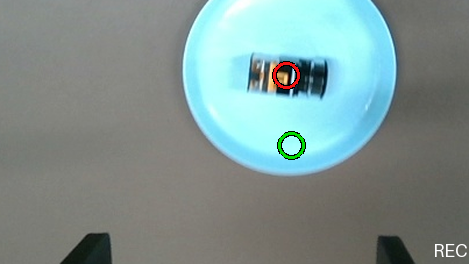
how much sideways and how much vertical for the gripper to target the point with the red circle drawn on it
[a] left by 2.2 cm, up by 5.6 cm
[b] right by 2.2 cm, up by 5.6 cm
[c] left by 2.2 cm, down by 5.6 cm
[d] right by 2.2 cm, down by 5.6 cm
b
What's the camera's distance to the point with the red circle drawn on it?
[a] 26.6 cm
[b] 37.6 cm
b
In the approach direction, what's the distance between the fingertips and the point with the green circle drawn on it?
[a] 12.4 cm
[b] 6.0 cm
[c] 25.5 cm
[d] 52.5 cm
c
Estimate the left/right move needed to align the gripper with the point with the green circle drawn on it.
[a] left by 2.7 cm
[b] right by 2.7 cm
b
